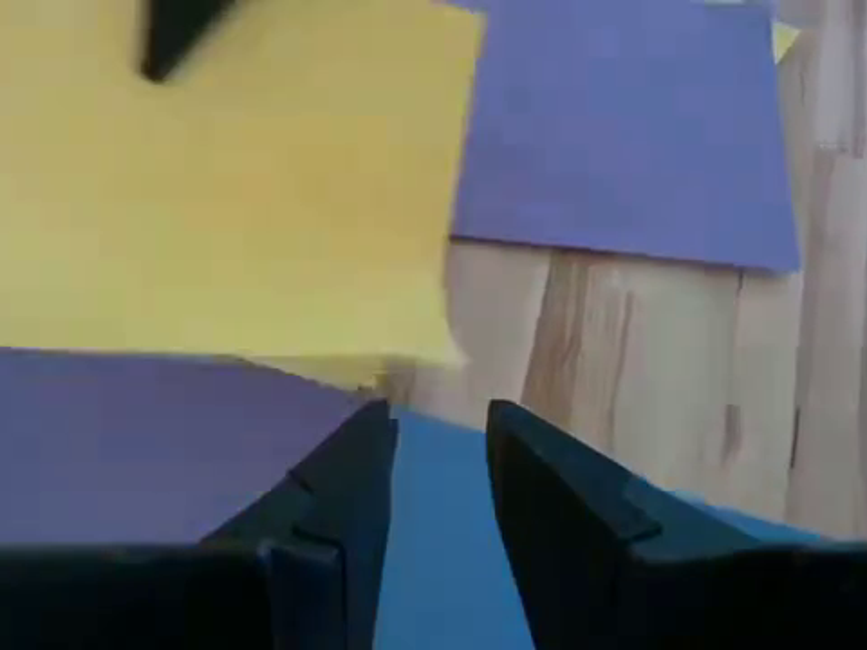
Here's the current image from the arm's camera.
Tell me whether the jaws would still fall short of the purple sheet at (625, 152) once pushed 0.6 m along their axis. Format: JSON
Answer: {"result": false}
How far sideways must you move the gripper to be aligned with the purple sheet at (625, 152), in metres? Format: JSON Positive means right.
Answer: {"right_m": 0.163}
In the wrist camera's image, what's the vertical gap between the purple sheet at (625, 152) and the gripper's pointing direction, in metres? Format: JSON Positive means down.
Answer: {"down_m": -0.032}
